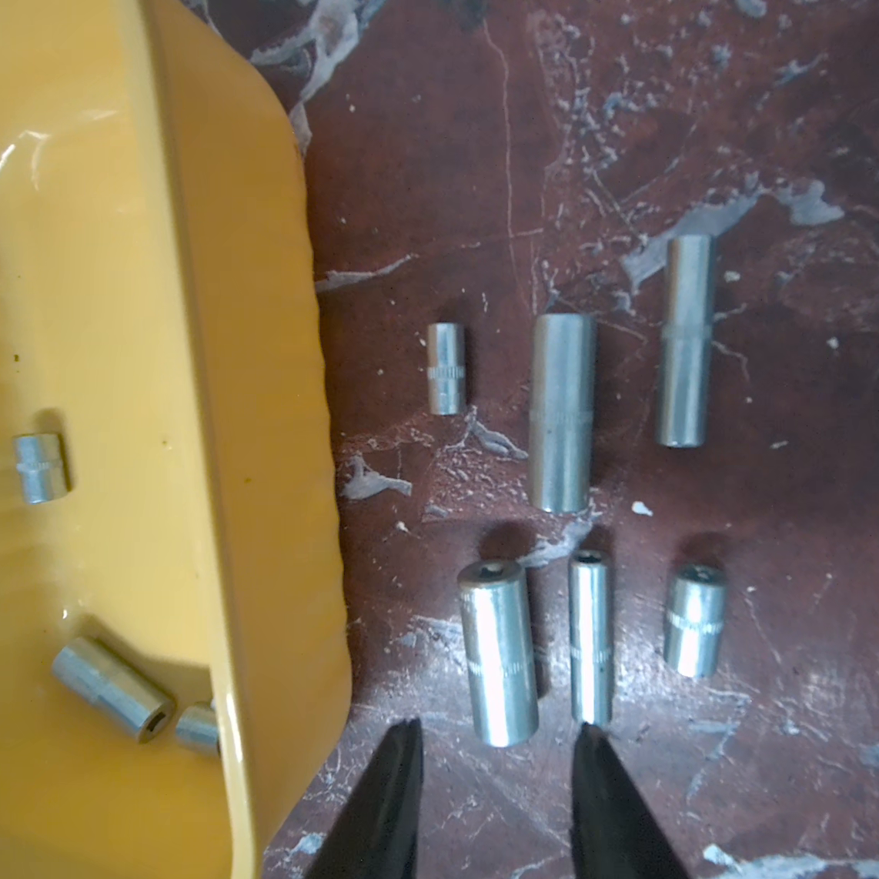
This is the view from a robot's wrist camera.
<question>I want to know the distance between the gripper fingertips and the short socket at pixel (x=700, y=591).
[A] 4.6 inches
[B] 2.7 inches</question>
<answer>[B] 2.7 inches</answer>
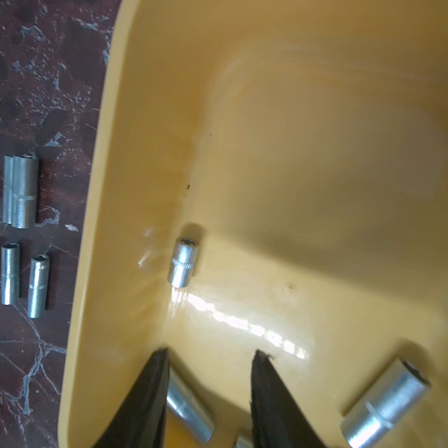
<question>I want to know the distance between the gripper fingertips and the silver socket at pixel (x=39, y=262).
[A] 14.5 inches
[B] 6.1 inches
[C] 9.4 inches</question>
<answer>[B] 6.1 inches</answer>
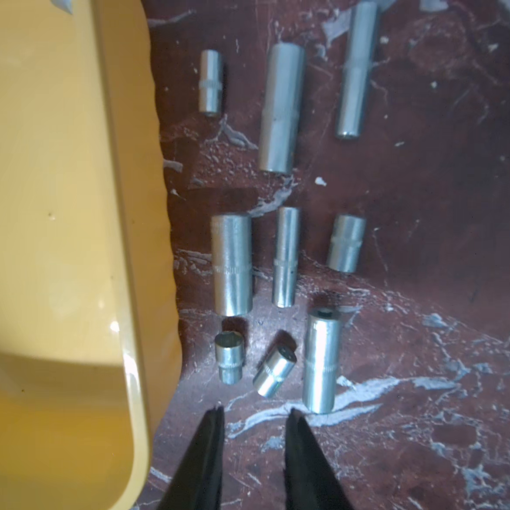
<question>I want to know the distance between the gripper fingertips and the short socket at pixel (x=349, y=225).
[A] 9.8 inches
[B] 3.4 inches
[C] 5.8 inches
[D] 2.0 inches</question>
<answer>[B] 3.4 inches</answer>
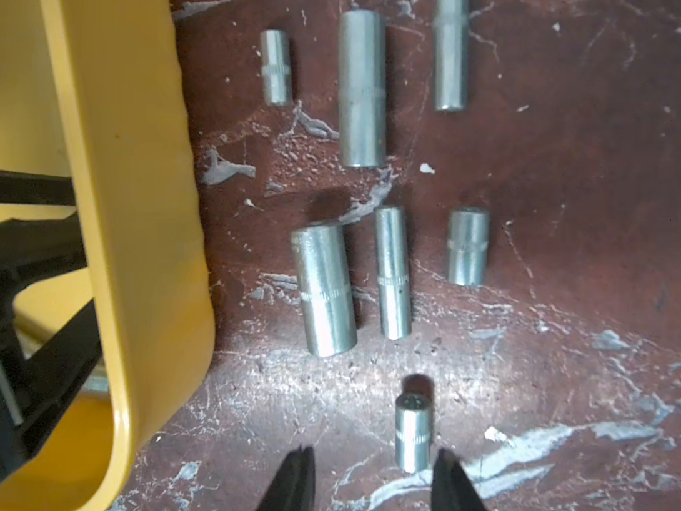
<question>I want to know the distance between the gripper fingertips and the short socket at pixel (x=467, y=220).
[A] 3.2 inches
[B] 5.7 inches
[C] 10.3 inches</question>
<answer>[A] 3.2 inches</answer>
